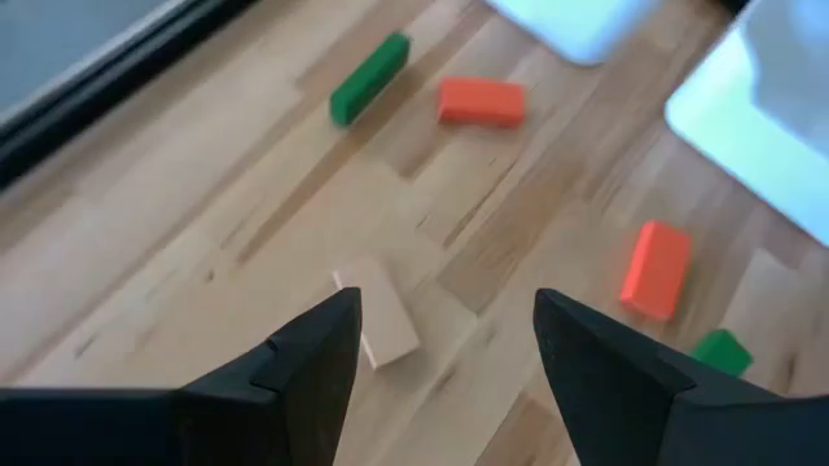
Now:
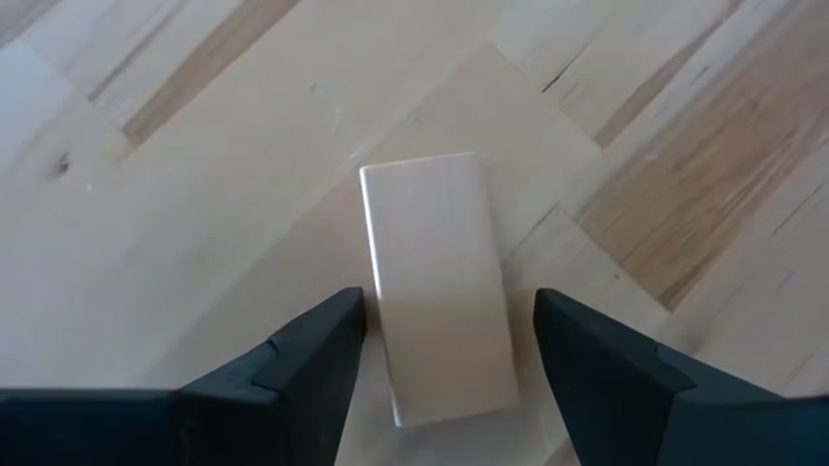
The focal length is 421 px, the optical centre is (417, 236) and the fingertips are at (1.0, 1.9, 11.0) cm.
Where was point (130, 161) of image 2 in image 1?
[239, 272]
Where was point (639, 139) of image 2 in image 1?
[461, 244]
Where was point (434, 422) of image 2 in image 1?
[388, 363]
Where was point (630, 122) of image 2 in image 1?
[456, 237]
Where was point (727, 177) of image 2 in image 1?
[501, 257]
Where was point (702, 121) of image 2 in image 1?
[487, 234]
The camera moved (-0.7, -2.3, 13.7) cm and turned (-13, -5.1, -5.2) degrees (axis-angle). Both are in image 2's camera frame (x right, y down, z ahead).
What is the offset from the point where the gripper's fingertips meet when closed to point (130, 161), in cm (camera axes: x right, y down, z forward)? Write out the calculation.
Match in image 1: (239, 272)
Lens distortion: small
Corrected for the turn = (239, 272) rotated by (13, 5.1, 5.2) degrees = (282, 162)
Parallax in x = 282 − 130 = 152 px
Pixels from centre = 282 − 417 = -135 px
Depth = (focal length × move right − pixels from centre × move ahead) / parallax = (421 × (-0.7) − (-135) × 13.7) / 152 = (-294.7 − (-1849.5)) / 152 = 1554.8 / 152 = 10.2 cm
Right of the camera = (x − centre x) × depth / focal length = (130 − 417) × 10.2 / 421 = -7.0 cm
Down from the camera = (y − centre y) × depth / focal length = (161 − 236) × 10.2 / 421 = -1.8 cm
From the fingertips = (right, down, depth) − fingertips = (-7.0, -1.8, 10.2) − (1.0, 1.9, 11.0) = (-8.0, -3.7, -0.8) cm
Would closing now pinch that exact spot? no
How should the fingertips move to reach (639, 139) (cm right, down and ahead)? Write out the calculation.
Match in image 1: (461, 244)
Lens distortion: small
Corrected for the turn = (461, 244) rotated by (13, 5.1, 5.2) degrees = (504, 153)
Parallax in x = 504 − 639 = -135 px
Pixels from centre = 504 − 417 = 87 px
Depth = (focal length × move right − pixels from centre × move ahead) / parallax = (421 × (-0.7) − 87 × 13.7) / (-135) = (-294.7 − 1191.9) / (-135) = -1486.6 / (-135) = 11.0 cm
Right of the camera = (x − centre x) × depth / focal length = (639 − 417) × 11.0 / 421 = 5.8 cm
Down from the camera = (y − centre y) × depth / focal length = (139 − 236) × 11.0 / 421 = -2.5 cm
From the fingertips = (right, down, depth) − fingertips = (5.8, -2.5, 11.0) − (1.0, 1.9, 11.0) = (4.8, -4.4, 0.0) cm
Would closing now pinch that exact spot? no
